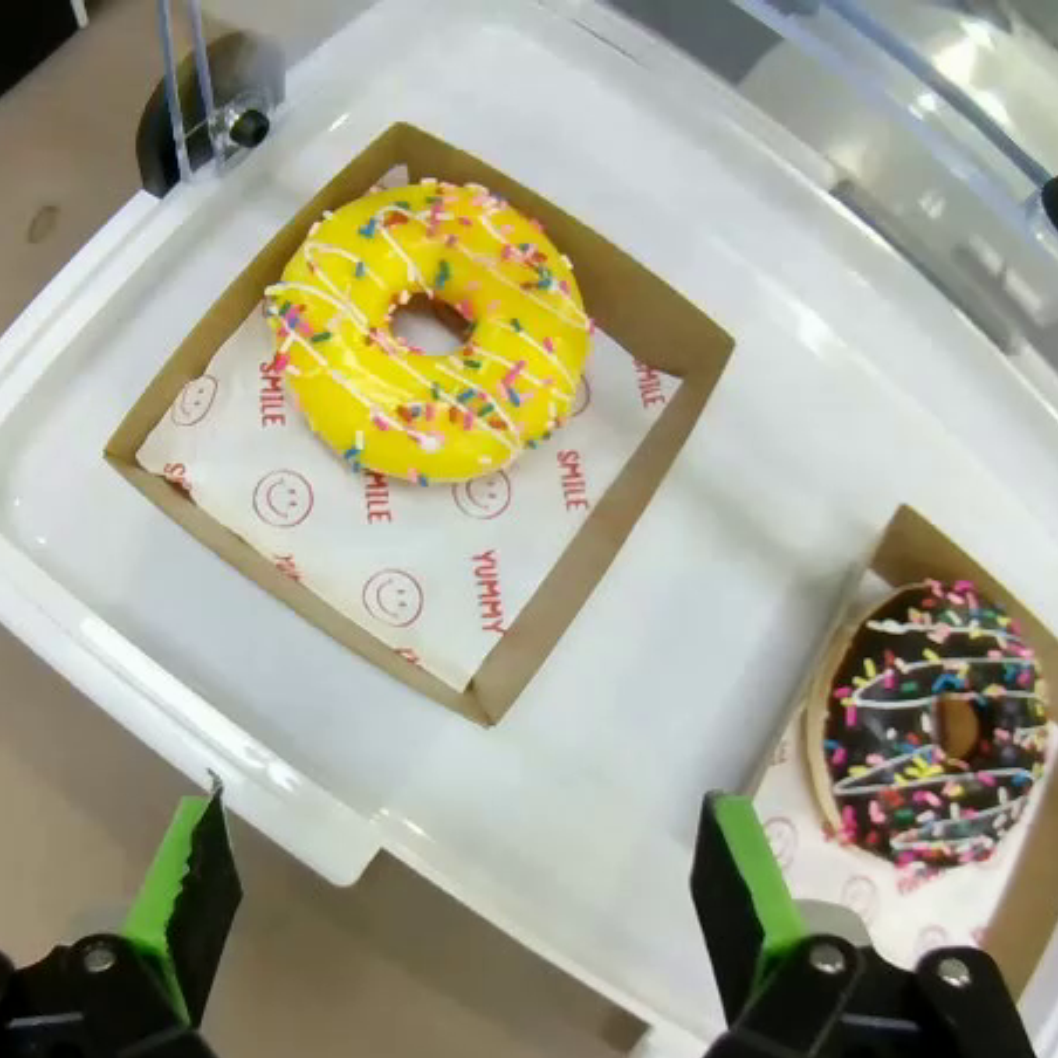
Input: Suppose the chocolate sprinkled donut @ (925, 761) gets bumped leftward in the photo. Does that move it toward the centre?
Output: yes
Input: To keep a napkin apart from the chocolate sprinkled donut @ (925, 761), which side of the photo, right or left, should it be placed on?
Output: left
